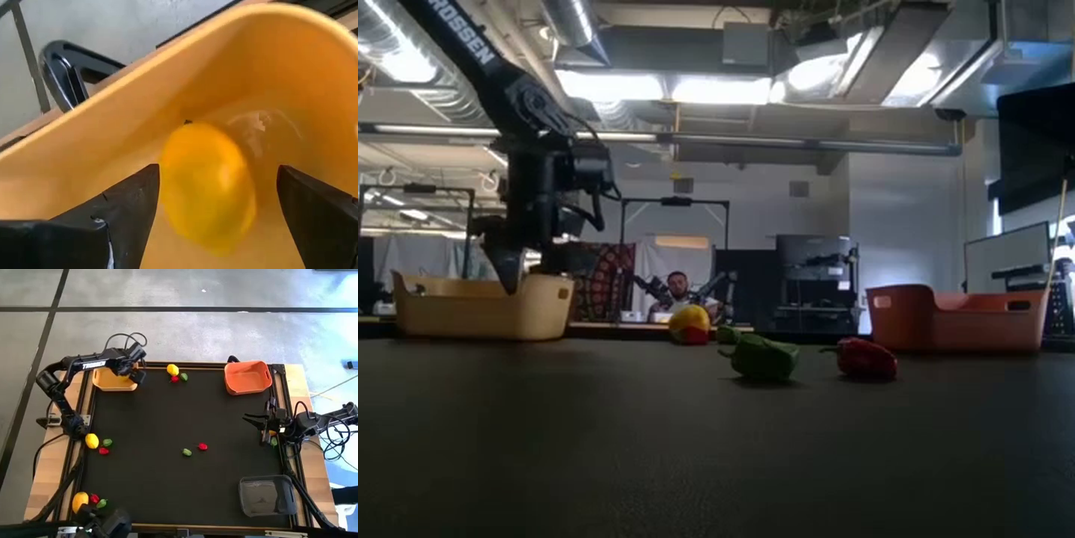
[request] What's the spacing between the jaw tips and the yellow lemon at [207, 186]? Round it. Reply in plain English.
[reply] Right now, the yellow lemon at [207, 186] is 0.01 metres from the gripper tips.
